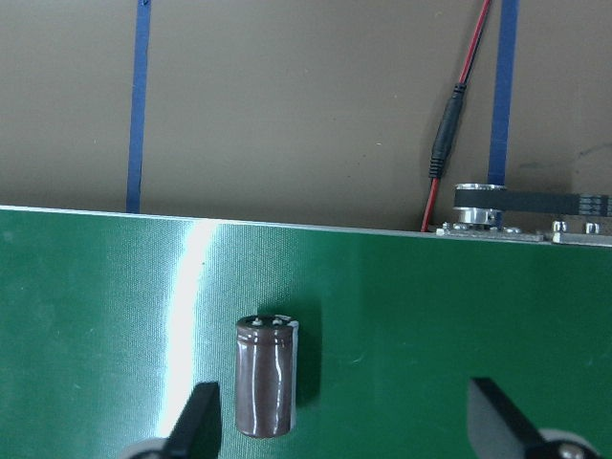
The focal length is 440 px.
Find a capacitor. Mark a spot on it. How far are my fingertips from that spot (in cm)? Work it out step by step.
Where the fingertips would meet: pixel (341, 392), depth ≈ 16.0 cm
Capacitor: pixel (266, 338), depth ≈ 20.6 cm
Forward = object depth − fingertip depth = 20.6 − 16.0 = 4.6 cm
Right of the fingertips ≈ -3.2 cm
Down from the fingertips ≈ -0.8 cm
Straight-line distance = √(forward² + right² + down²) = √(4.6² + (-3.2)² + (-0.8)²) = 5.7 cm
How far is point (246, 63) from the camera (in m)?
0.293
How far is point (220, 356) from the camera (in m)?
0.234
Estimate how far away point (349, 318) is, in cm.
22.3
